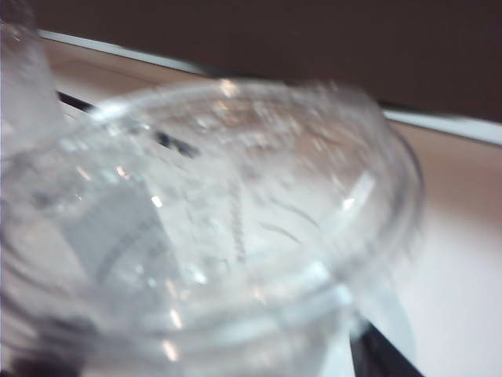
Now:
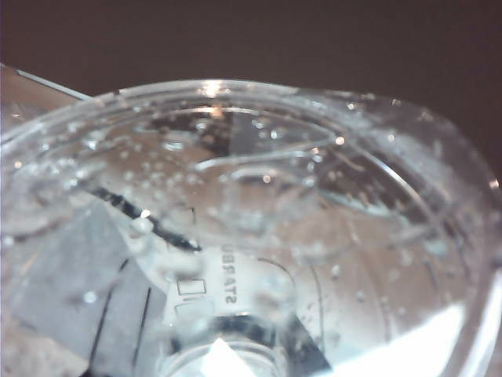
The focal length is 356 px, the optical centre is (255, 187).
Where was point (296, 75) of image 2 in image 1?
out of view
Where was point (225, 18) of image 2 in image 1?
out of view
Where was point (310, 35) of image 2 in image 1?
out of view
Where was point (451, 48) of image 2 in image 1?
out of view
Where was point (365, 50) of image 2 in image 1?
out of view
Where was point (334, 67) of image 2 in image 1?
out of view
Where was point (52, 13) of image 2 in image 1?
out of view
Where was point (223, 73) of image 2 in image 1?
out of view
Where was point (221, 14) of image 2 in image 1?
out of view
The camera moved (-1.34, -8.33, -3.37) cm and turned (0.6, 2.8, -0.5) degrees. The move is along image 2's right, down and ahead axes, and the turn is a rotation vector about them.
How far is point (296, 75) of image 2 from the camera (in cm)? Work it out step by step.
Match in image 1: out of view, so can't triangulate
Estimated depth ≈ 31.0 cm
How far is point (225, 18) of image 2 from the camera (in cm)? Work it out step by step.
Match in image 1: out of view, so can't triangulate
Estimated depth ≈ 32.4 cm
